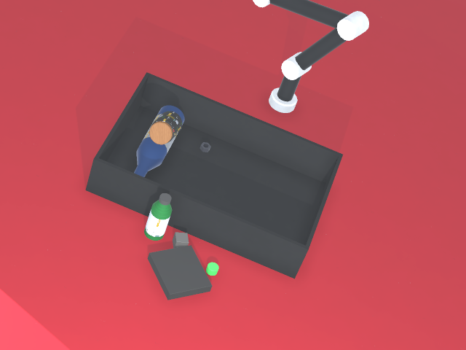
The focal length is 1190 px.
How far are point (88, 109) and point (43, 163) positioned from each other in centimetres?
26.6

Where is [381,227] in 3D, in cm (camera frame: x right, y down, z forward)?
(41.7, 14.9, 334.3)

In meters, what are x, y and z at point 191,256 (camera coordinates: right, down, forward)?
(-0.106, 0.208, 3.050)

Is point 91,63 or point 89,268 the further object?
point 91,63

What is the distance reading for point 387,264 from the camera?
127.98 inches

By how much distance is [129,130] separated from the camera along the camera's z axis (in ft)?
10.972

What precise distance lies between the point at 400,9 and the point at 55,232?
5.492ft

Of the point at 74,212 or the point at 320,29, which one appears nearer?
the point at 74,212

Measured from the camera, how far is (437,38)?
4.062m

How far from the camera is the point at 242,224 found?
10.015 ft

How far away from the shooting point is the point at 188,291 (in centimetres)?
297.1

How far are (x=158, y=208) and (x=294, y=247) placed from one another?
1.194 ft

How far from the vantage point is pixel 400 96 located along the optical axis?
3.783m

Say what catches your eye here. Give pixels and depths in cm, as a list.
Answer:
- cube (180, 240): 306.6 cm
- box (179, 272): 300.2 cm

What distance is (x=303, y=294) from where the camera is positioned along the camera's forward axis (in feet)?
10.148

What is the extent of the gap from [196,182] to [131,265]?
36.8 cm

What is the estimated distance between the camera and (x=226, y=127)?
338.2cm

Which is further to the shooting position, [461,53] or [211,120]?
[461,53]
